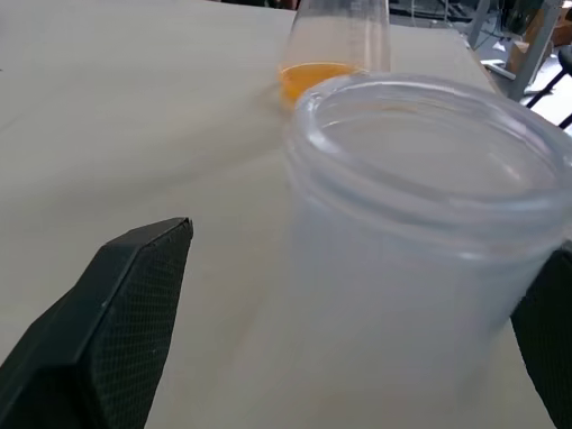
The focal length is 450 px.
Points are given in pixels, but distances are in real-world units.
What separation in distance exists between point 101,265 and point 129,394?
20 millimetres

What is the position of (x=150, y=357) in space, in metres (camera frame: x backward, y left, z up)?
(-0.075, 0.022, -0.024)

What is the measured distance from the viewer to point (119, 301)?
0.065m

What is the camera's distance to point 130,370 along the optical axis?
0.068m

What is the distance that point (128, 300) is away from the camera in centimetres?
6.7

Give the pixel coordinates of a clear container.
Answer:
[339,20]

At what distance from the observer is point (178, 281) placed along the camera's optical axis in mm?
92

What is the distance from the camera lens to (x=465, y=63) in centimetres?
50.9

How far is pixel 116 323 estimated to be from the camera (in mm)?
64

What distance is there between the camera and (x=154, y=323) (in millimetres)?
77

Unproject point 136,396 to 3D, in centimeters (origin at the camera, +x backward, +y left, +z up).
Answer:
(-7.0, 2.3, -2.8)

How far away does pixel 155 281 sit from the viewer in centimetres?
7.8
